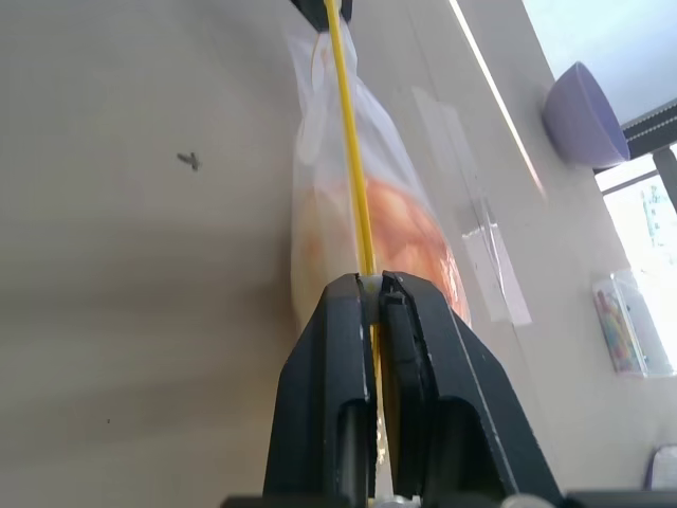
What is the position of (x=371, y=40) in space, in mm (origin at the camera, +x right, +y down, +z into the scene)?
(28, -149, 289)

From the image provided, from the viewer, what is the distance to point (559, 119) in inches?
19.39

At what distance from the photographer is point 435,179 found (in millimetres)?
285

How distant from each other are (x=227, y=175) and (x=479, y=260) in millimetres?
192

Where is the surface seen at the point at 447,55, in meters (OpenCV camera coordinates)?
(0.109, -0.184, 0.384)

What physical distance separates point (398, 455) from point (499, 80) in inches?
19.21

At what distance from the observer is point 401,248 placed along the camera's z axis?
139 mm

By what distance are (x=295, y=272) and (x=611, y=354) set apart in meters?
0.397

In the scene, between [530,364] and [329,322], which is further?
[530,364]

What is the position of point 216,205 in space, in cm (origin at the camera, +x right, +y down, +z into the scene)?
(-4.4, -1.8, 15.7)

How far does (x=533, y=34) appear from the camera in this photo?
665mm

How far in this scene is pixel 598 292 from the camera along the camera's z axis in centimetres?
42.1

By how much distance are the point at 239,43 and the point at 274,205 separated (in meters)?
0.083

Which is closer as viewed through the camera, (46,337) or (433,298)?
(433,298)

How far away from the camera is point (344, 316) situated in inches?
2.87

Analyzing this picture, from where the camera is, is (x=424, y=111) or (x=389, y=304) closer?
(x=389, y=304)

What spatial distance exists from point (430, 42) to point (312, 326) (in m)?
0.362

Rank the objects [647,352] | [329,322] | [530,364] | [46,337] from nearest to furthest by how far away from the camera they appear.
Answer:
1. [329,322]
2. [46,337]
3. [530,364]
4. [647,352]

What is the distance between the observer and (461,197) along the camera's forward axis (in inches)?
11.88

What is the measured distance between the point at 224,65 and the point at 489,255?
0.216m

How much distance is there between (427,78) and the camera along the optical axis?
33.3cm

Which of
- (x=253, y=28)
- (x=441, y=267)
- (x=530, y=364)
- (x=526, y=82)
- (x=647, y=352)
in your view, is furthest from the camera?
(x=526, y=82)

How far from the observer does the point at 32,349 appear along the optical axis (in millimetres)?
106
